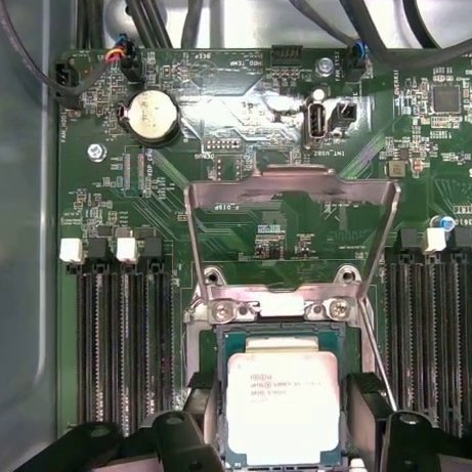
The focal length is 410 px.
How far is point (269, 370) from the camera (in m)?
0.157
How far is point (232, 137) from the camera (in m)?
0.169
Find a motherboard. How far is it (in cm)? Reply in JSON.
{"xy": [258, 152], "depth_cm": 16.9}
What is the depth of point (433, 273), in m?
0.164
